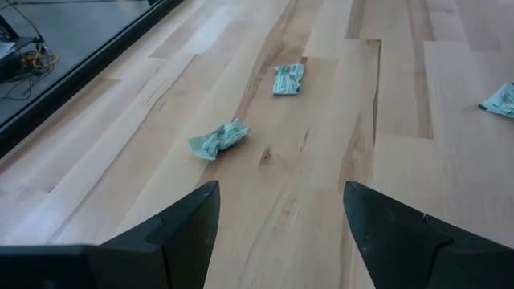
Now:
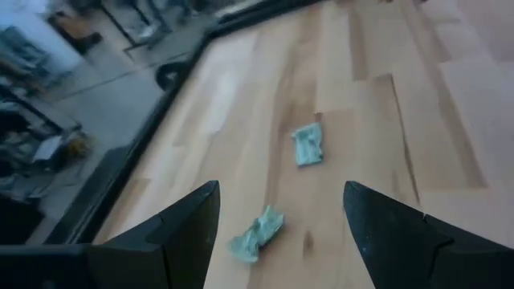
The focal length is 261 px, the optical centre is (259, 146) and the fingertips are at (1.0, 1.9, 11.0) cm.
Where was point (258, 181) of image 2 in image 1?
[232, 98]
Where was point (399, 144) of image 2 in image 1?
[371, 95]
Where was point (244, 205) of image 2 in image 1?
[213, 112]
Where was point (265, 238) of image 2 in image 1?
[227, 143]
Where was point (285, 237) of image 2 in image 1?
[246, 146]
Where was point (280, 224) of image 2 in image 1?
[244, 134]
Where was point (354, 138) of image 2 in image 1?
[332, 83]
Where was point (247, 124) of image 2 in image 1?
[233, 53]
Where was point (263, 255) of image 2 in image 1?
[221, 157]
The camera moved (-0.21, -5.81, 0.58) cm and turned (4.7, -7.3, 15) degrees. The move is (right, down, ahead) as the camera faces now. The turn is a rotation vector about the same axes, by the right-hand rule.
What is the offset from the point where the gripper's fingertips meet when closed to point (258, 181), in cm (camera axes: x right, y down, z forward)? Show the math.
In image 1: (232, 98)
Lens distortion: small
Without the rotation = (232, 98) rotated by (-4.7, 7.3, -15) degrees = (257, 124)
Disparity in y = 124 - 181 = -57 px
Pixels from centre = 124 - 146 = -22 px
Depth = (focal length * move down - pixels from centre * move ahead) / disparity = (261 * (-5.81) - (-22) * 0.58) / (-57) = (-1516.41 - (-12.76)) / (-57) = -1503.65 / (-57) = 26.4 cm
Right of the camera = (x - centre x) * depth / focal length = (258 - 259) * 26.4 / 261 = -0.1 cm
Down from the camera = (y - centre y) * depth / focal length = (181 - 146) * 26.4 / 261 = 3.5 cm
From the fingertips = (right, down, depth) - fingertips = (-0.1, 3.5, 26.4) - (1.0, 1.9, 11.0) = (-1.1, 1.6, 15.4) cm
Between the fingers? no
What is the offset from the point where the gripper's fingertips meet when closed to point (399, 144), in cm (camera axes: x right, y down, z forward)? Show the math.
In image 1: (371, 95)
Lens distortion: small
Without the rotation = (371, 95) rotated by (-4.7, 7.3, -15) degrees = (395, 82)
Disparity in y = 82 - 144 = -62 px
Pixels from centre = 82 - 146 = -64 px
Depth = (focal length * move down - pixels from centre * move ahead) / disparity = (261 * (-5.81) - (-64) * 0.58) / (-62) = (-1516.41 - (-37.12)) / (-62) = -1479.29 / (-62) = 23.9 cm
Right of the camera ~ 13.0 cm
Down from the camera ~ -0.2 cm
From the fingertips = (right, down, depth) - fingertips = (13.0, -0.2, 23.9) - (1.0, 1.9, 11.0) = (12.0, -2.1, 12.9) cm
Between the fingers? no
